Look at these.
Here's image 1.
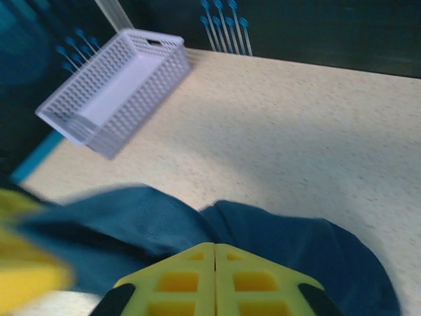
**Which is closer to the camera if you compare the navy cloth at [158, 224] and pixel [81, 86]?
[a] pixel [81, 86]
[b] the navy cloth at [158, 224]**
b

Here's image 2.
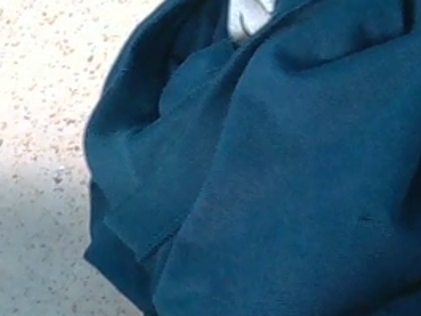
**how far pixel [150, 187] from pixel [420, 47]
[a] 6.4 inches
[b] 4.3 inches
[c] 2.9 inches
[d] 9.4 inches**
b

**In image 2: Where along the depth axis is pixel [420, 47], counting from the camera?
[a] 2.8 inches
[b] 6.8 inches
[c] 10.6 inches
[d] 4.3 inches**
b

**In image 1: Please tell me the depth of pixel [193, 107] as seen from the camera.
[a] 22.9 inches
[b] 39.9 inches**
a

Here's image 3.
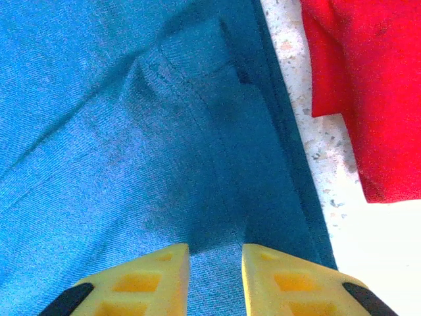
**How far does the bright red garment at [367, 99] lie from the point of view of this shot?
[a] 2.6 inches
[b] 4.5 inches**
a

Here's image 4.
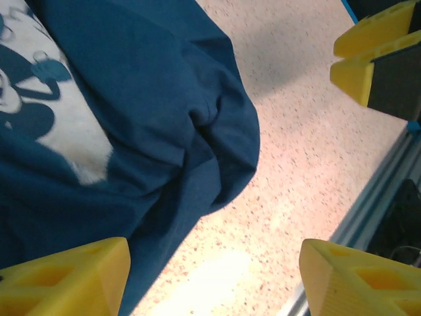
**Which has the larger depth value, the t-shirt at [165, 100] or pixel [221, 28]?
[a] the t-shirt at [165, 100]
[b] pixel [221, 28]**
b

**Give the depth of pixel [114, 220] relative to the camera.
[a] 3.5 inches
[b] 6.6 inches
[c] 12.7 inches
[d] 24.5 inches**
b

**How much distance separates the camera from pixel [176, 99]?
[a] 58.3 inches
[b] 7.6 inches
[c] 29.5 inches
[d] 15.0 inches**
b

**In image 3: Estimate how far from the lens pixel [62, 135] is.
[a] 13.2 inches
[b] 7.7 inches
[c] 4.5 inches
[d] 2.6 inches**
c

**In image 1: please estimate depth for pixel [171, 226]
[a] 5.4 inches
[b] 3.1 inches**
a

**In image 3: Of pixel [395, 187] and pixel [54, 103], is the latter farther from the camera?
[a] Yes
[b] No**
a

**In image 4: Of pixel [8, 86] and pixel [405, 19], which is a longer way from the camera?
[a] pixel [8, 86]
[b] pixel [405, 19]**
b

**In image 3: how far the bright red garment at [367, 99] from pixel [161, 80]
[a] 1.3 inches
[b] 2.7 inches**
b

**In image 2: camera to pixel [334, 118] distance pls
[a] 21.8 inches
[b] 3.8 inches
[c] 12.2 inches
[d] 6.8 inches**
d

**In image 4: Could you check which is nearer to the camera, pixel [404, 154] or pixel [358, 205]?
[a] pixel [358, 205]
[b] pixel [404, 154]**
a

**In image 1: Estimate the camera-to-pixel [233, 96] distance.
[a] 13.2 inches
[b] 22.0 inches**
b

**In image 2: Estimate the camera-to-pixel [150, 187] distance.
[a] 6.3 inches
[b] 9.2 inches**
b

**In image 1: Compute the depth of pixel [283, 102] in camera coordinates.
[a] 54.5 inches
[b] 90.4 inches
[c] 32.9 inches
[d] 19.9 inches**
d

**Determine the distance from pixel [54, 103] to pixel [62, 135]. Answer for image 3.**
0.6 inches.

